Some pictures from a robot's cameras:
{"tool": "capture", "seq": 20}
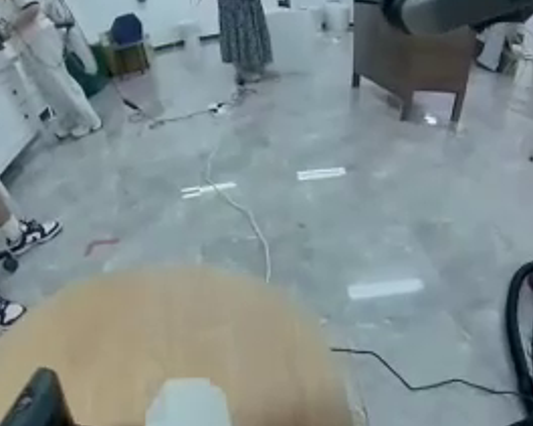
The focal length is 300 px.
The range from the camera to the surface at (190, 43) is 4.74 m.
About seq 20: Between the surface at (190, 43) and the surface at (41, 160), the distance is 3.59 m.
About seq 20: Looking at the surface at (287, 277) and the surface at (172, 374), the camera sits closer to the surface at (172, 374).
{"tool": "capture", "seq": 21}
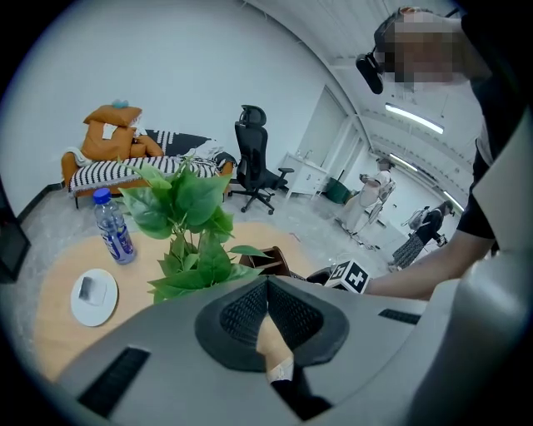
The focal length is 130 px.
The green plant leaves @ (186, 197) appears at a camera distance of 0.15 m.
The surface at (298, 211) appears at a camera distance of 2.09 m.
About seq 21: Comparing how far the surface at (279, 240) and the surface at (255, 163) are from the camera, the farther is the surface at (255, 163).
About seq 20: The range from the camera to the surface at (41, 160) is 2.00 m.
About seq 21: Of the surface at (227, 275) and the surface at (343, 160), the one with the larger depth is the surface at (343, 160).
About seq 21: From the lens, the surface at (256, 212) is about 1.60 m away.
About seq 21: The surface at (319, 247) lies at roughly 1.44 m from the camera.
